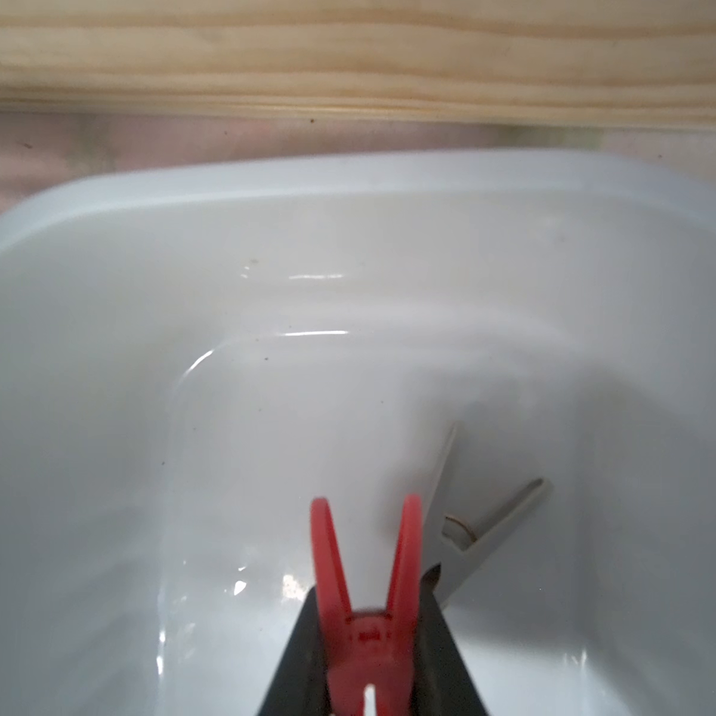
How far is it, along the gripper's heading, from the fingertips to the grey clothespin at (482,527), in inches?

~0.9 inches.

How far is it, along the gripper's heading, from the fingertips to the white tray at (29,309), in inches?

~0.4 inches.

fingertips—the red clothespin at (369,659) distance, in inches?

~0.9 inches.

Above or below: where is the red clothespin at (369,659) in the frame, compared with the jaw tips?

Below.

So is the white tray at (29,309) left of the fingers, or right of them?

Left.

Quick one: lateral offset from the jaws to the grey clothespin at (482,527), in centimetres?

Right 3.4 centimetres.

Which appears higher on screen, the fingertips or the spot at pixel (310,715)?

The fingertips.

